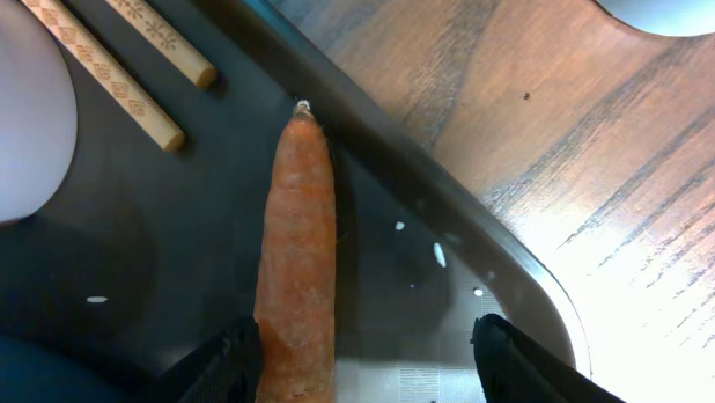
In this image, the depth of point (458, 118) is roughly 11 cm.
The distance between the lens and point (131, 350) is 13 cm.
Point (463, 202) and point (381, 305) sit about 4 cm from each other.
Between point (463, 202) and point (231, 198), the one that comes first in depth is point (463, 202).
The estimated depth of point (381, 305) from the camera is 11 cm.
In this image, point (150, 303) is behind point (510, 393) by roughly 5 cm.
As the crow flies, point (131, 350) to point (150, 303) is 2 cm.
